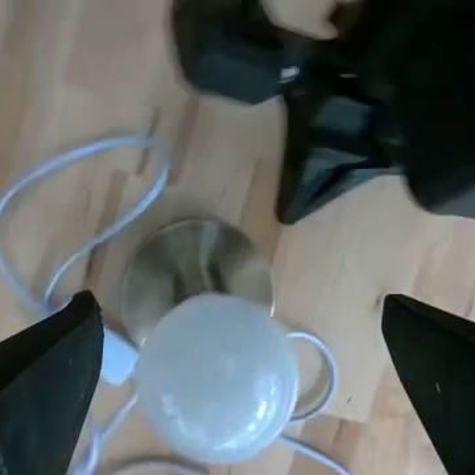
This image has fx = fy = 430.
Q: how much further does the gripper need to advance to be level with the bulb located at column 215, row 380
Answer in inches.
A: 0.7
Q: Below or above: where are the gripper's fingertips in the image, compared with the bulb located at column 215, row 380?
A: above
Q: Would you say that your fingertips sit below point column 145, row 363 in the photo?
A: no
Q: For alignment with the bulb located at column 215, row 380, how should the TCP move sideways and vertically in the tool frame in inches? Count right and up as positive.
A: (-0.3, -1.4)
